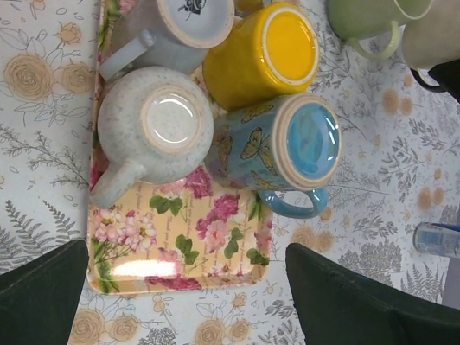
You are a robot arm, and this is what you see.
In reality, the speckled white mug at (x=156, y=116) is 0.090 metres wide.
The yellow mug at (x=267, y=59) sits 0.295 metres from the camera.
